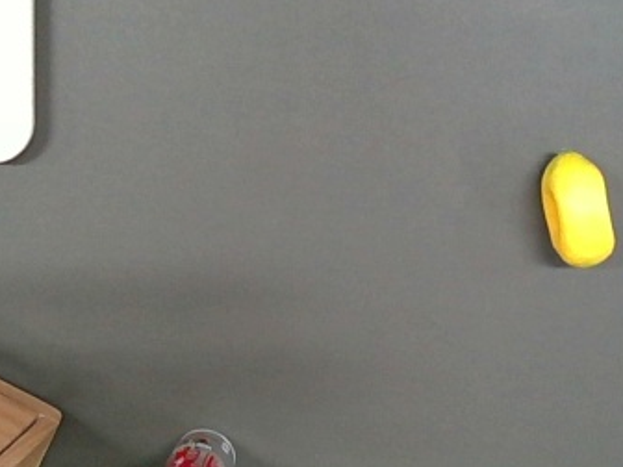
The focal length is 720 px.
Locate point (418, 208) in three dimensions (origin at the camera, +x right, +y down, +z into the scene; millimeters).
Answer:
(83, -19, 550)

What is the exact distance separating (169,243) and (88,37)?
0.547ft

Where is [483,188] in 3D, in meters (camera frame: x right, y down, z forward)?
(0.131, -0.035, 0.541)

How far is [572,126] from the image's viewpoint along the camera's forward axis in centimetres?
52.5

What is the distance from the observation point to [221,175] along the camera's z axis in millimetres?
560

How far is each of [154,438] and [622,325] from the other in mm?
399

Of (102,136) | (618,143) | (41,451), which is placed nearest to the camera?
(618,143)

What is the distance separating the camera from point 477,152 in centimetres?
53.6

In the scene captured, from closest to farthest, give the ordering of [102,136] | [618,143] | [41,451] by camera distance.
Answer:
[618,143]
[102,136]
[41,451]

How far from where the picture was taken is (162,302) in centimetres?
58.8

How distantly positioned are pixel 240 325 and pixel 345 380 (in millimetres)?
98

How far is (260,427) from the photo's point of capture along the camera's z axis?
23.76 inches

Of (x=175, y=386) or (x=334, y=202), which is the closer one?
(x=334, y=202)

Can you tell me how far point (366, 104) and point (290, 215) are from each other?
0.10 metres

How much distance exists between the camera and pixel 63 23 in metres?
0.55

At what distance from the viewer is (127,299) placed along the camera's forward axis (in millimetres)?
591

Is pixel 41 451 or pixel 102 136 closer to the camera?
pixel 102 136

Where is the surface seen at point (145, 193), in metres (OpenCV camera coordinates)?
(-0.129, -0.031, 0.570)

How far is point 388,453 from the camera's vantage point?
59.7cm

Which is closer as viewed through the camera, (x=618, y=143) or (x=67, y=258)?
(x=618, y=143)

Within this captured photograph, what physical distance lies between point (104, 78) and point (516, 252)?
34.3 cm

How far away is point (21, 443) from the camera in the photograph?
0.56m

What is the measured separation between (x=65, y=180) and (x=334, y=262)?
22.1 cm
